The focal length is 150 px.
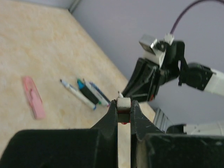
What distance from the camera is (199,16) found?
2.015 ft

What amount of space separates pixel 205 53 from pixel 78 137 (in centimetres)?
76.2

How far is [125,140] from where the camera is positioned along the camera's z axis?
0.507 metres

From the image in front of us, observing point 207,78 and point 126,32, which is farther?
point 126,32

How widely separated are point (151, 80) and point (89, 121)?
22.4cm

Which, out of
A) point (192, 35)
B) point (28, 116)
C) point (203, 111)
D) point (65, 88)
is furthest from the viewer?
point (203, 111)

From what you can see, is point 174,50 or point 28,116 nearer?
point 28,116

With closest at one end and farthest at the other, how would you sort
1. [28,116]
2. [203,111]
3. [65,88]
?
[28,116] < [65,88] < [203,111]

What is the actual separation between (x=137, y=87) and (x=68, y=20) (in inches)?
21.93

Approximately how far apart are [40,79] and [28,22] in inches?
9.50

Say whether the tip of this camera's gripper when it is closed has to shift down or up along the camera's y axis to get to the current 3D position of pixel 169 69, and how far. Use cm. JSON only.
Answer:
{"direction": "up", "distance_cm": 5.8}

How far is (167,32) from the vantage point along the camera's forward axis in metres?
0.688

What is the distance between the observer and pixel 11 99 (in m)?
0.353

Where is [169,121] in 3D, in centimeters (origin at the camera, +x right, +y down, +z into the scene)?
(31.9, 20.8, 81.0)

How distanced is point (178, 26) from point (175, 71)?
0.365 meters

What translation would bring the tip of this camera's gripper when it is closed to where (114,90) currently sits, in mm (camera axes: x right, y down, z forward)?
(-1, 8, 498)

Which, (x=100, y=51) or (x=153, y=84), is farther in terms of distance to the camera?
(x=100, y=51)

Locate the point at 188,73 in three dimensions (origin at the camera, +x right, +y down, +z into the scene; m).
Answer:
(0.201, -0.028, 0.378)

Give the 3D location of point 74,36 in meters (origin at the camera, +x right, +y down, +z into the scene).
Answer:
(-0.167, -0.213, 0.691)

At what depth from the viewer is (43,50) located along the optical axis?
1.676 ft

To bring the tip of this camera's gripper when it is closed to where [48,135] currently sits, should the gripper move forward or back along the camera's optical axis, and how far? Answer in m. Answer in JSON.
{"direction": "back", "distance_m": 0.114}

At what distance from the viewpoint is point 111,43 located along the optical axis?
2.699ft

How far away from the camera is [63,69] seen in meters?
0.517

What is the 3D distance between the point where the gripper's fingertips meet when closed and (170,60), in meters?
0.288

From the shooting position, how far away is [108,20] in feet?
2.599

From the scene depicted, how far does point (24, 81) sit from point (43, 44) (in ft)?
0.587

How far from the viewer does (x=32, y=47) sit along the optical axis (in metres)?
0.487
